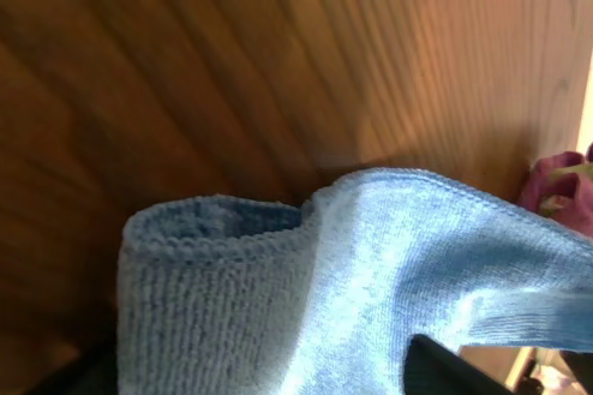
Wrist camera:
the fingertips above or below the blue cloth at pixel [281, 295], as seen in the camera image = below
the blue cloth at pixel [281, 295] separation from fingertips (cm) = 1.9
